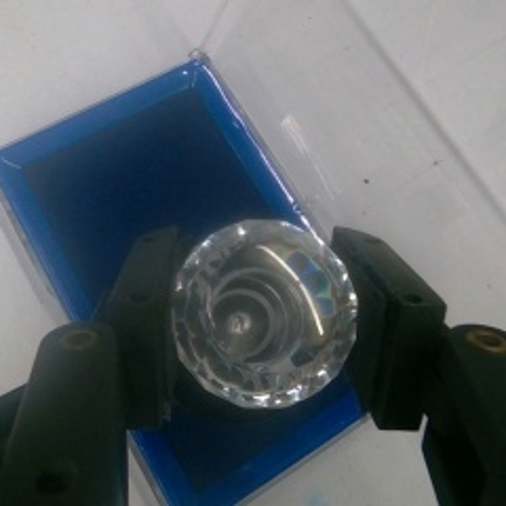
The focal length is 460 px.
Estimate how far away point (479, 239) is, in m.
0.175
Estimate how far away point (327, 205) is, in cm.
17.3
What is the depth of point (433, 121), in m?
0.186
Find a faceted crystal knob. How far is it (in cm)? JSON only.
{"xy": [264, 296], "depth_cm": 8.7}
